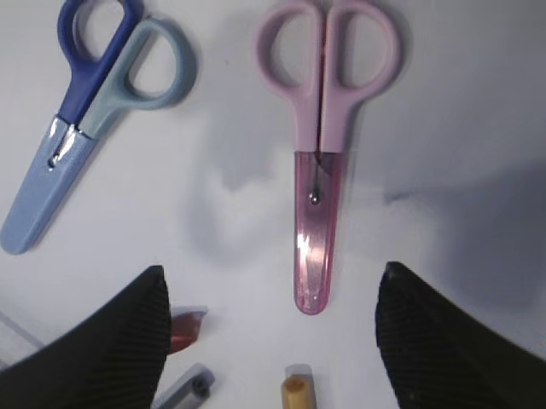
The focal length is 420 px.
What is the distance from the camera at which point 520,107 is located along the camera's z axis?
5.92 inches

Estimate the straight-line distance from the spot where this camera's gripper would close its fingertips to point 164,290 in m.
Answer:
0.030

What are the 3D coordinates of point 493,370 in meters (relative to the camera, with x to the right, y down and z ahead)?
(0.036, 0.030, 0.069)

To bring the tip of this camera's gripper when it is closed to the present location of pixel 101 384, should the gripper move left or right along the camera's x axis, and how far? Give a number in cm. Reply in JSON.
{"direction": "left", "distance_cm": 3.0}

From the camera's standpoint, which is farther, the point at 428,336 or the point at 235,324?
the point at 235,324

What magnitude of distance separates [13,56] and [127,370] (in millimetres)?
147

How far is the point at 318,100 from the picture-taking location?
0.518 ft

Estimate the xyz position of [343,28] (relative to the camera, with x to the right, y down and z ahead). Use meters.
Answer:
(0.025, -0.058, 0.153)

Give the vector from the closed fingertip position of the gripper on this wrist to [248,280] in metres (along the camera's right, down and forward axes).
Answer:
(-0.010, 0.015, 0.060)

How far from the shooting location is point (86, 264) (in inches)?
7.51

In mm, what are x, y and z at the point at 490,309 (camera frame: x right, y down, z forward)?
(86, 48, 168)

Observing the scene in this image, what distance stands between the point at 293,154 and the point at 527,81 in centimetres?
8.7

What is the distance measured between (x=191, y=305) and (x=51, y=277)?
67mm

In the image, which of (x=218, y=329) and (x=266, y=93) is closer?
(x=266, y=93)

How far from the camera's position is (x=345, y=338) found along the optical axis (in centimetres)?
18.0

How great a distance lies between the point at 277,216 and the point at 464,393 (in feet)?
0.356

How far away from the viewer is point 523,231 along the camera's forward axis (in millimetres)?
159

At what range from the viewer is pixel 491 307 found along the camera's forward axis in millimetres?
168

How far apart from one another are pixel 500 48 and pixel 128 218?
15.9 cm

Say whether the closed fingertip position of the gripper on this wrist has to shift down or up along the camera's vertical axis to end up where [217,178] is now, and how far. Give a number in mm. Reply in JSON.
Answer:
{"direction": "up", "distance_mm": 29}

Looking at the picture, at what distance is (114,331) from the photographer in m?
0.083

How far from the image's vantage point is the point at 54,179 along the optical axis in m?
0.178

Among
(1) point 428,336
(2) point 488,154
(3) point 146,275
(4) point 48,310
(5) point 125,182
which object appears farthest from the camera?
(4) point 48,310

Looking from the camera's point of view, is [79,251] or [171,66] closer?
[171,66]

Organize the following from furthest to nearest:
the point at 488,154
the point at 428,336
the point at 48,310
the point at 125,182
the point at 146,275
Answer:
the point at 48,310 > the point at 125,182 > the point at 488,154 > the point at 146,275 > the point at 428,336

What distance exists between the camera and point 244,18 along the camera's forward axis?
0.157 meters
